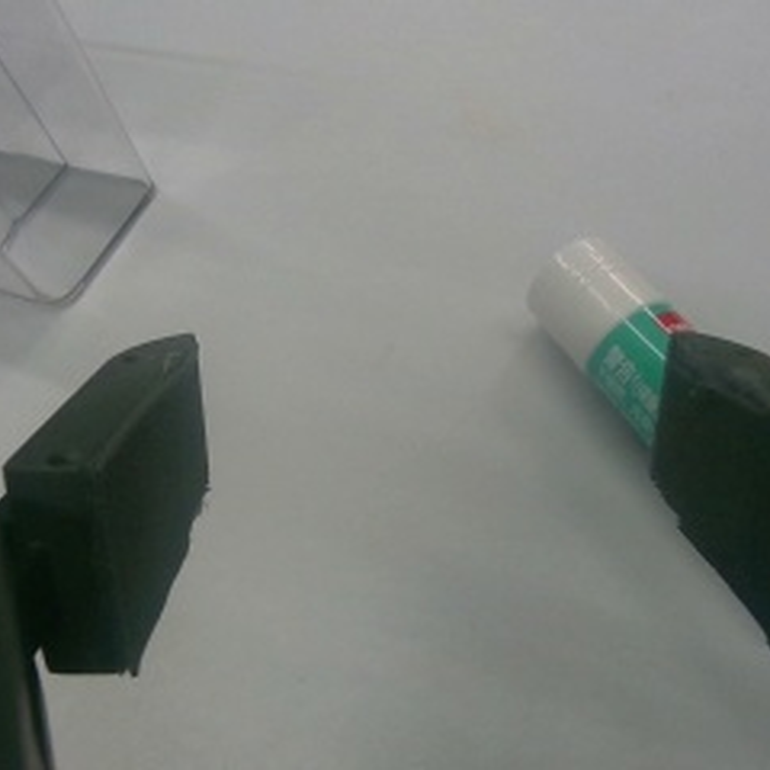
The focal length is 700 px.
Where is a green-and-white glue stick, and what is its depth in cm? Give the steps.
Pixel: (604, 312)
Opposite edges: (584, 365), (662, 297)
Span in the image = √((662 − 584)² + (365 − 297)²) = 103 px
Physical span ≈ 2.3 cm
Distance = focal length × physical span ÷ span in the image = 700 × 2.3 ÷ 103 = 15.6 cm
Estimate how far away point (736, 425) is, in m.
0.08
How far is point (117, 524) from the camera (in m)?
0.07
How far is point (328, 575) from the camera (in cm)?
16.3
